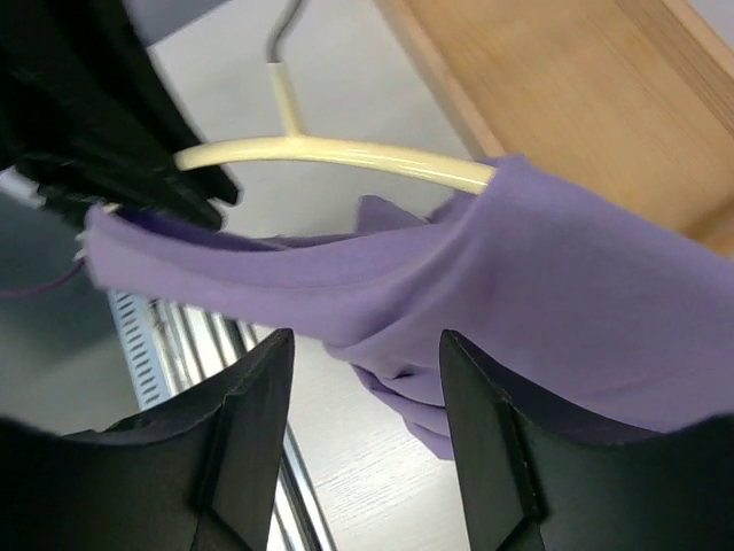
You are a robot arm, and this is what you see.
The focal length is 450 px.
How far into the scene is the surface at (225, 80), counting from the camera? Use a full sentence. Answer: The picture puts the surface at (225, 80) at a depth of 23.3 inches.
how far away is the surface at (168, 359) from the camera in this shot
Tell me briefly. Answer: The camera depth at the surface at (168, 359) is 20.4 inches.
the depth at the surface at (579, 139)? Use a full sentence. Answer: The camera's distance to the surface at (579, 139) comes out to 18.4 inches.
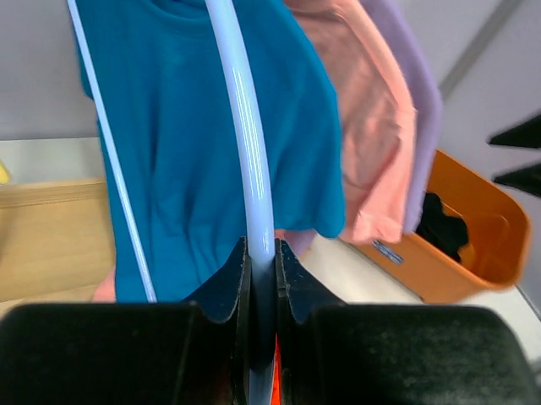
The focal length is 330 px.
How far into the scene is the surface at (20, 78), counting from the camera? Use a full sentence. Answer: The picture puts the surface at (20, 78) at a depth of 24.0 inches.
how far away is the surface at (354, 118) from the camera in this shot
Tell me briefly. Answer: The camera depth at the surface at (354, 118) is 14.1 inches.
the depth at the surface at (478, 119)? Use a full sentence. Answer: The camera's distance to the surface at (478, 119) comes out to 35.2 inches.
